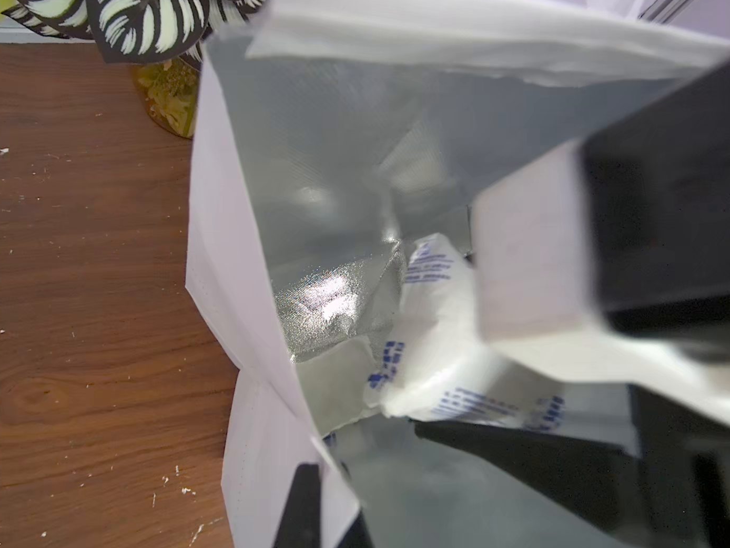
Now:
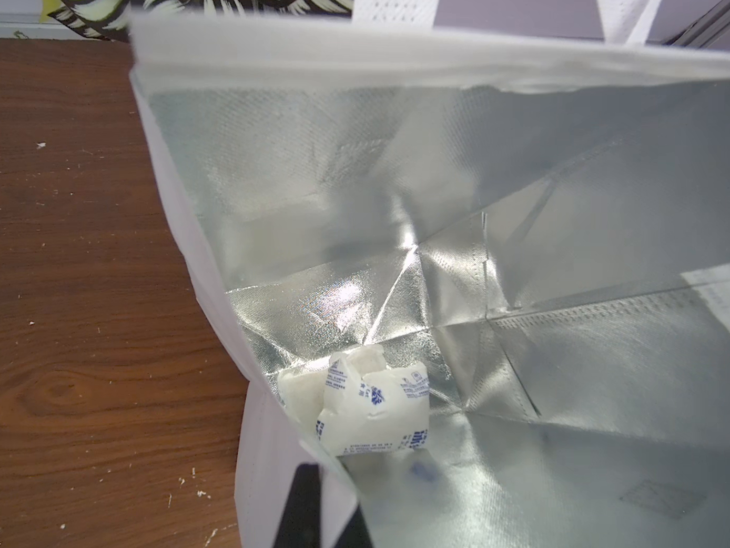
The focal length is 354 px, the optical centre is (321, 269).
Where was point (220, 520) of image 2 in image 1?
[206, 516]
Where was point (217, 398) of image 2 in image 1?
[198, 395]
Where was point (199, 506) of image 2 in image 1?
[184, 503]
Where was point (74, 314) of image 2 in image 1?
[47, 320]
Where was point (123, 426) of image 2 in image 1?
[103, 429]
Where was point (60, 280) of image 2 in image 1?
[31, 287]
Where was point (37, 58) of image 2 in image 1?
out of view
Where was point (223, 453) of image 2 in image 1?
[206, 449]
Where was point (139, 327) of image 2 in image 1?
[114, 329]
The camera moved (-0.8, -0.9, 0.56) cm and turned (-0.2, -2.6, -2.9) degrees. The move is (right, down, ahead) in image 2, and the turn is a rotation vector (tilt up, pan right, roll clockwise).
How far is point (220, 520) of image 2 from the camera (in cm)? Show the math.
In image 1: (206, 516)
Lens distortion: small, but non-square pixels can throw off triangulation
Estimated depth ≈ 29.0 cm
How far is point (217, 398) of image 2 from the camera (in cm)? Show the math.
In image 1: (198, 395)
Lens distortion: small, but non-square pixels can throw off triangulation
Estimated depth ≈ 31.9 cm
